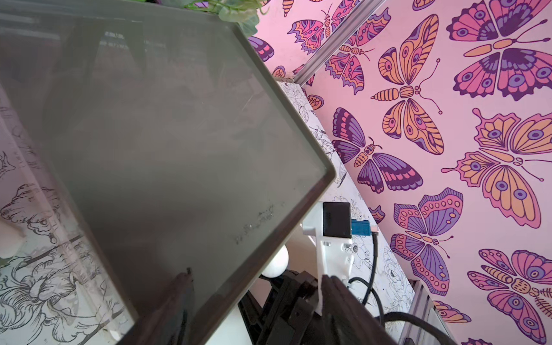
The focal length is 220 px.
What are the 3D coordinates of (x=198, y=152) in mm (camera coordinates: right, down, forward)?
(-50, -12, 135)

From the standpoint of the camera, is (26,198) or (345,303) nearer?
(345,303)

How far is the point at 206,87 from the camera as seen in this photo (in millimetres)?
159

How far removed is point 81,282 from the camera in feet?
0.729

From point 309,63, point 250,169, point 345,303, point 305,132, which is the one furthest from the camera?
point 309,63

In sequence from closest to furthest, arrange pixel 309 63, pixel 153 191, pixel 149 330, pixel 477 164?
1. pixel 149 330
2. pixel 153 191
3. pixel 477 164
4. pixel 309 63

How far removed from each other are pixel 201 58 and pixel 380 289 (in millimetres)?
607

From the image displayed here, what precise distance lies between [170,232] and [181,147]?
48 millimetres

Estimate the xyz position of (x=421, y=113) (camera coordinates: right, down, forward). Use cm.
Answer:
(38.8, -15.0, 61.1)

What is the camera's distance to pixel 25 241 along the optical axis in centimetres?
20.4

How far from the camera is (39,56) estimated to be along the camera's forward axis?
9.9cm

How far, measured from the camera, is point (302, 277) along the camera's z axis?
0.676 feet

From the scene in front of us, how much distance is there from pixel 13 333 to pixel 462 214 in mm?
830

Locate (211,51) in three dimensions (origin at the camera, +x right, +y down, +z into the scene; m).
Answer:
(-0.056, -0.096, 0.177)

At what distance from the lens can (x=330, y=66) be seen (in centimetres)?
73.6

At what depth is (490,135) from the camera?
1.771 feet

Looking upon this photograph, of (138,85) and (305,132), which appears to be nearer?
(138,85)

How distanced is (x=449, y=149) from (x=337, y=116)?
31.2cm

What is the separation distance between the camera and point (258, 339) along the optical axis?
20.0 cm

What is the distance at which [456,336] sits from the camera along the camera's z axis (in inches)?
26.40

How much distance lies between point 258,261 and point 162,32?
0.550 ft

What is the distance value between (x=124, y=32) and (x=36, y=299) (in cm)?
25.3

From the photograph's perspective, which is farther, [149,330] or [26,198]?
[26,198]
